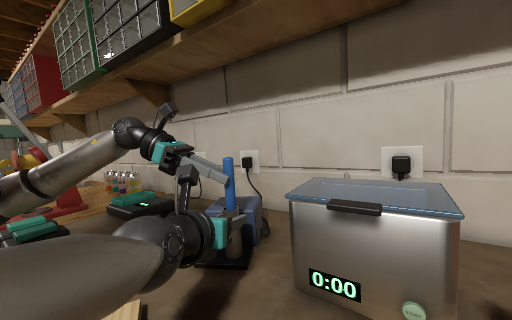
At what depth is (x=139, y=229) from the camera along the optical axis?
0.182m

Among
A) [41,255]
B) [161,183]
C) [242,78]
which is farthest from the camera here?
[161,183]

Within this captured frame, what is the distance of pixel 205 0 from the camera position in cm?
43.3

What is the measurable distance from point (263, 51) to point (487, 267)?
2.344 feet

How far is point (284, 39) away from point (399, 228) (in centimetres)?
54.9

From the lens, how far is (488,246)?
0.409m

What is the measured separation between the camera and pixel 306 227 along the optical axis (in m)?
0.303

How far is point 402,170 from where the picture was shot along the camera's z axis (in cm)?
47.2

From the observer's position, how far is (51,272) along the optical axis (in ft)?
0.356

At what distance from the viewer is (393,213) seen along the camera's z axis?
241mm

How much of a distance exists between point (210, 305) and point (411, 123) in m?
0.546

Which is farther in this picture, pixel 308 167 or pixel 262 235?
pixel 308 167

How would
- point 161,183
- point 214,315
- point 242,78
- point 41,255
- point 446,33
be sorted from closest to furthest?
1. point 41,255
2. point 214,315
3. point 446,33
4. point 242,78
5. point 161,183

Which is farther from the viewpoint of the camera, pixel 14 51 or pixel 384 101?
pixel 14 51

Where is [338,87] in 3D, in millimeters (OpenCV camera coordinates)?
(219, -193, 549)

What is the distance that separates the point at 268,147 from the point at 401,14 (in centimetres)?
46.2

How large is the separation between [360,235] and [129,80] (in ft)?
3.066

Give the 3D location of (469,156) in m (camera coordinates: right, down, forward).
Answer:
(0.440, -0.007, 0.426)

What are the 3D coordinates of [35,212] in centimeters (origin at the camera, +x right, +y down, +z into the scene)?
(-85.9, 20.4, 80.5)

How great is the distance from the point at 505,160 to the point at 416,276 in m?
0.366

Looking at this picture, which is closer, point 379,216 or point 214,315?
point 379,216

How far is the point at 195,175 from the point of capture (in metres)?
0.285

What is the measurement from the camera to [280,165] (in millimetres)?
684
